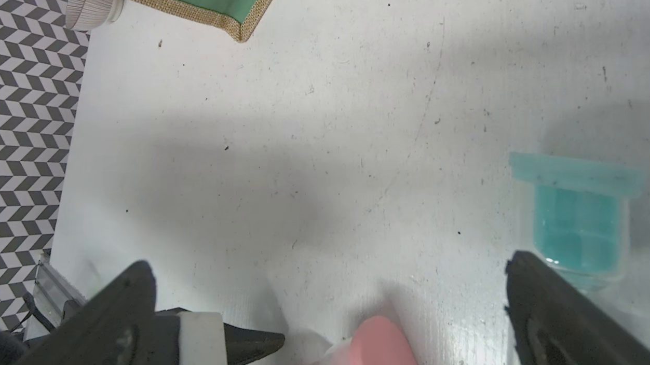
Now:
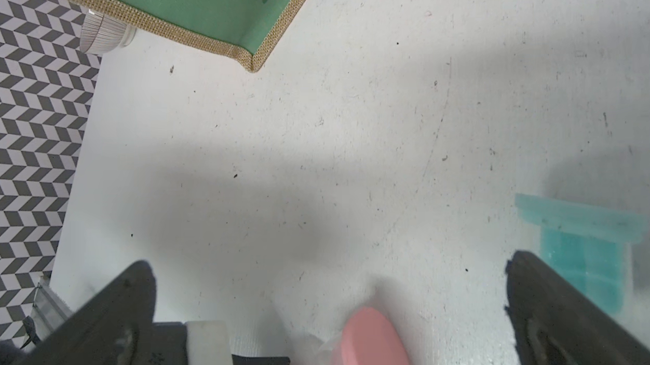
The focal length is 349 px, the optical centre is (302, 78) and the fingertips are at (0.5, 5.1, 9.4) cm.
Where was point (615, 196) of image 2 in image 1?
[613, 152]
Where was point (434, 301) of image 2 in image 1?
[426, 264]
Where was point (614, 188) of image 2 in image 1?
[612, 144]
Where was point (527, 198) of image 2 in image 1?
[522, 156]
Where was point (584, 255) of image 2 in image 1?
[579, 213]
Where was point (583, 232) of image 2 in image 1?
[579, 187]
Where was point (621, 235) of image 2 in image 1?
[619, 189]
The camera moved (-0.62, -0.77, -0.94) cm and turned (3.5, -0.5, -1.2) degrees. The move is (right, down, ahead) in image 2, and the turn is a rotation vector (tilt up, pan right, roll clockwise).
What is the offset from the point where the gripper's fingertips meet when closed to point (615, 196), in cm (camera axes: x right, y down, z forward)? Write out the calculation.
Same point in image 1: (613, 152)
Lens distortion: small, but non-square pixels can throw off triangulation
Estimated depth ≈ 15.1 cm
Right of the camera ≈ 13.6 cm
Down from the camera ≈ 4.8 cm
Offset = (right, down, depth) − fingertips = (13.6, 4.8, 15.1) − (0.5, 5.1, 9.4) = (13.1, -0.3, 5.7) cm
Is that point where the fingertips would close? no
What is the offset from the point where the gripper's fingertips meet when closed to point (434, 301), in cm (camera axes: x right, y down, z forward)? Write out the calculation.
Same point in image 1: (426, 264)
Lens distortion: small
With the camera's turn undone = (426, 264) rotated by (-3.5, 0.5, 1.2) degrees = (430, 296)
Shift in y = 296 − 301 = -5 px, too small to triangulate
Estimated depth ≈ 18.6 cm
Right of the camera ≈ 7.0 cm
Down from the camera ≈ 11.1 cm
Offset = (right, down, depth) − fingertips = (7.0, 11.1, 18.6) − (0.5, 5.1, 9.4) = (6.5, 6.0, 9.2) cm
Is that point where the fingertips would close? no
